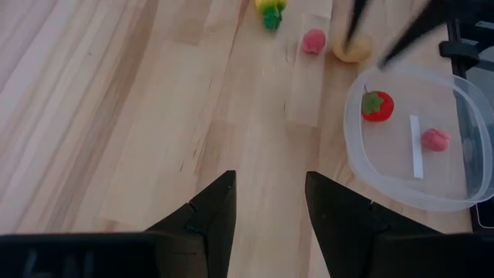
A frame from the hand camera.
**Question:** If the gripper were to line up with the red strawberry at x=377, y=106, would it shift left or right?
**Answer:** right

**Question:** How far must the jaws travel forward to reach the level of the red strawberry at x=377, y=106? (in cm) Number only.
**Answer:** 20.8

